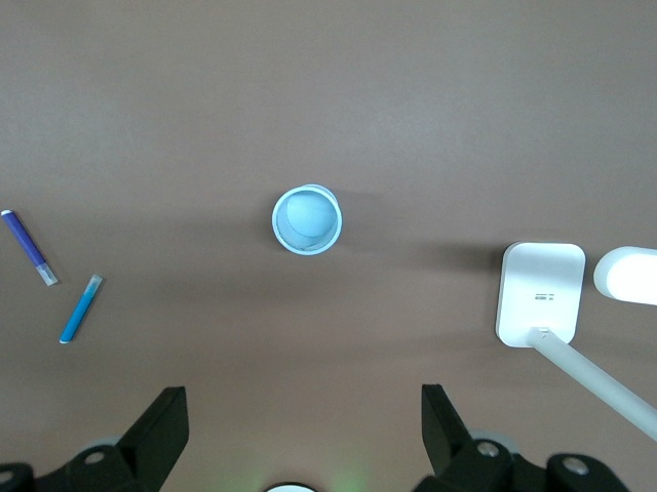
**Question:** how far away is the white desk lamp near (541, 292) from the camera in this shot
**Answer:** around 59.8 centimeters

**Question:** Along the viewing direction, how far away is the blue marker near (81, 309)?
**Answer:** around 64.0 centimeters

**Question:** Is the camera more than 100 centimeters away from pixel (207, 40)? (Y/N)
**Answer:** N

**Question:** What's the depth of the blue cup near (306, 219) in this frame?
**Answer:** around 59.5 centimeters

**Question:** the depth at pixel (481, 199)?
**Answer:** around 59.2 centimeters

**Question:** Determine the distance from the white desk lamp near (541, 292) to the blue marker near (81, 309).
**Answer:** around 72.6 centimeters

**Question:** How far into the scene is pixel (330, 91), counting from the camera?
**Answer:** around 56.9 centimeters

